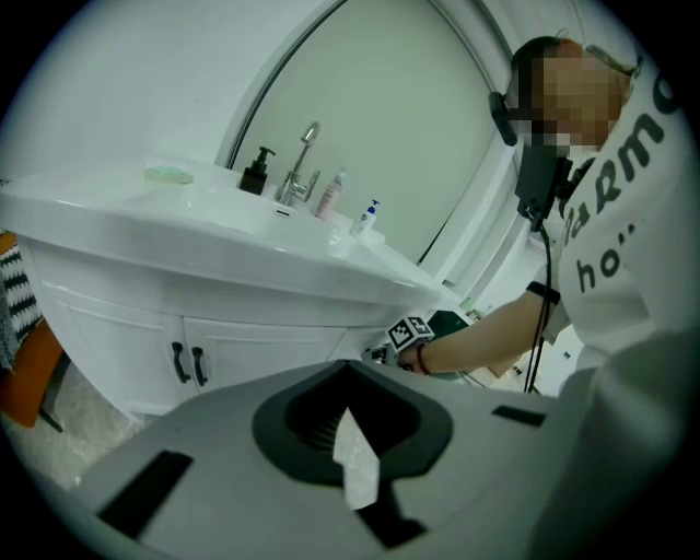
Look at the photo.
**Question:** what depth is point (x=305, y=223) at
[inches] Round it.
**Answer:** 20 in

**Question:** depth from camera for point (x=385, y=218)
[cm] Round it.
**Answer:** 102 cm

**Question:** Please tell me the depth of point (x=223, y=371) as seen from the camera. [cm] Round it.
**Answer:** 25 cm

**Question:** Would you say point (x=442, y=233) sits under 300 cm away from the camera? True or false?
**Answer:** true

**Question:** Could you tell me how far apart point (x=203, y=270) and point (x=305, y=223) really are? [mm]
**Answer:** 433 mm

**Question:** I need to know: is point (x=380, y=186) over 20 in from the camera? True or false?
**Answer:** true

